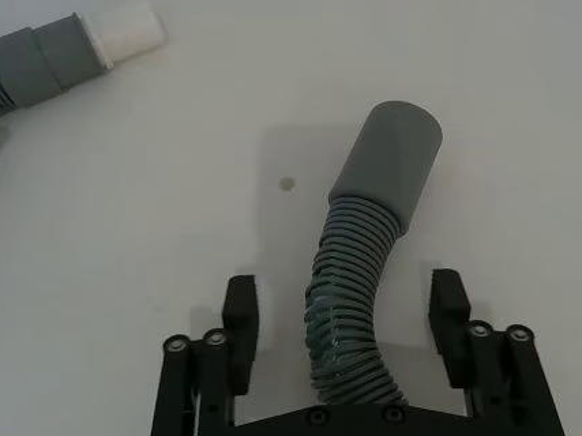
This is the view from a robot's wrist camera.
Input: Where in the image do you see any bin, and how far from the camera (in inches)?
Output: I'd need a view that shows the bin, and this one doesn't.
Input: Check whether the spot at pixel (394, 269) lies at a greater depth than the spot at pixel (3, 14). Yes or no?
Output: no
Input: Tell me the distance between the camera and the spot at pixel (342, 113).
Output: about 7.7 inches
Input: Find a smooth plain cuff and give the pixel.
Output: (389, 149)
